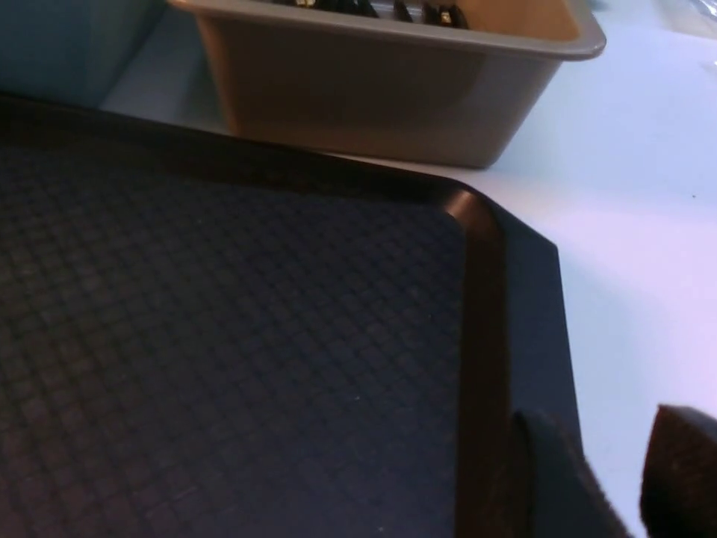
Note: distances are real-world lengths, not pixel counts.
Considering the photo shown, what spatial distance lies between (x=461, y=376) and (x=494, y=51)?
0.160 meters

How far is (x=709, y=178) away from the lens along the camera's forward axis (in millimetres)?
429

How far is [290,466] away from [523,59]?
0.230m

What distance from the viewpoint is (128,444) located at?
234 mm

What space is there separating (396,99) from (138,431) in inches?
8.57

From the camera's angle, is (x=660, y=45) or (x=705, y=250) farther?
(x=660, y=45)

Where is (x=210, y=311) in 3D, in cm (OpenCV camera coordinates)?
(-6.2, 1.8, 28.4)

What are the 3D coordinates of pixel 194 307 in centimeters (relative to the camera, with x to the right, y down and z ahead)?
(-6.9, 1.6, 28.5)

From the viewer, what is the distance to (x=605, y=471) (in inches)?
10.29

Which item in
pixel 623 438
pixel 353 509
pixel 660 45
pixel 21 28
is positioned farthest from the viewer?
pixel 660 45

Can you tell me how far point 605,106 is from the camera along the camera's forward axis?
488 mm

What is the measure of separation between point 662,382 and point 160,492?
0.701ft

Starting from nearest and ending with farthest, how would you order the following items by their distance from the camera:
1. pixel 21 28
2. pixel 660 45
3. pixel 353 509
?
1. pixel 353 509
2. pixel 21 28
3. pixel 660 45

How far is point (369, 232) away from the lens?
13.17 inches

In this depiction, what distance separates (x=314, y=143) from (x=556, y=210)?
0.144m

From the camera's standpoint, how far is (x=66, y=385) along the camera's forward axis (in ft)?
0.817

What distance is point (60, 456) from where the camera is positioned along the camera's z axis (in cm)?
22.7

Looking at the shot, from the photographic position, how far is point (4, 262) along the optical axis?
0.293 metres

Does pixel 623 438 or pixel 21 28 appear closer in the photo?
pixel 623 438

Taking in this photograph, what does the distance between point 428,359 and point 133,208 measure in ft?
0.528

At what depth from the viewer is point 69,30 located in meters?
0.351

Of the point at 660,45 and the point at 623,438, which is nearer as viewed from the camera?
the point at 623,438

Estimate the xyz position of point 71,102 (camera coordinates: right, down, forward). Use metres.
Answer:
(-0.167, -0.096, 0.398)
